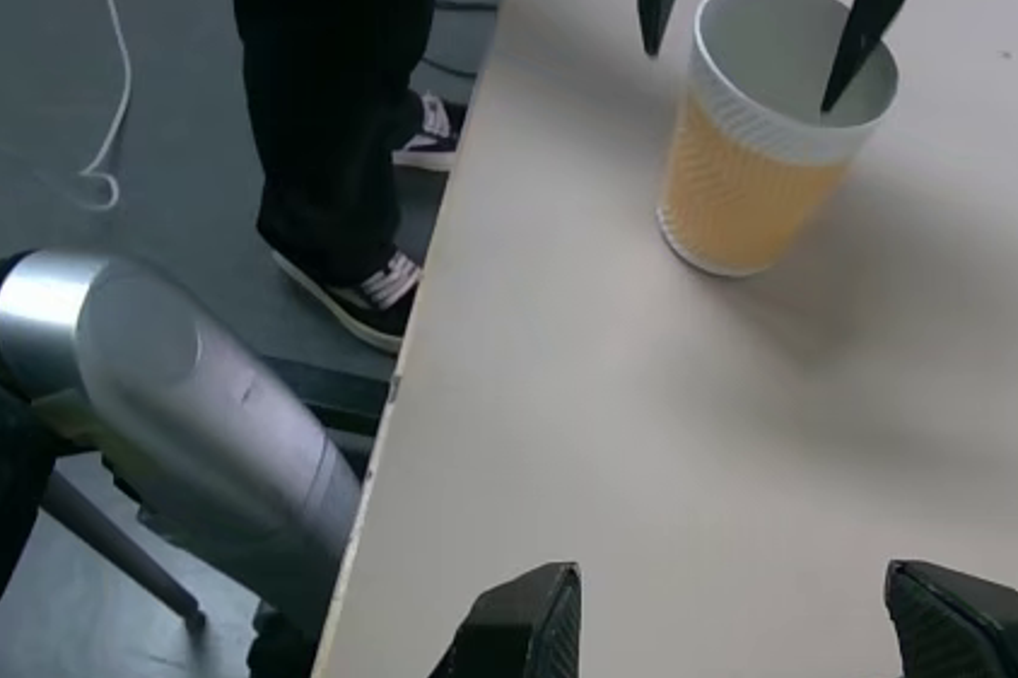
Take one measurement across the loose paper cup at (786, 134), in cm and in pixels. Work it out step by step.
True span ≈ 6.1 cm
Edge pixels: (678, 113), (860, 149)
Span in pixels = √((860 − 678)² + (149 − 113)²) = 186 px
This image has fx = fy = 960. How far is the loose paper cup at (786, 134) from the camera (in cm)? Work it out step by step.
Distance = focal length × true span / span in pixels = 960 × 6.1 / 186 = 31.5 cm
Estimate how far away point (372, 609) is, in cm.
28.7
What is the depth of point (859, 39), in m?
0.300
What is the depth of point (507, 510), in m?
0.311
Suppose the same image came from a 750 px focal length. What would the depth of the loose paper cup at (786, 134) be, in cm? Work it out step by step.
Distance = focal length × true span / span in pixels = 750 × 6.1 / 186 = 24.6 cm
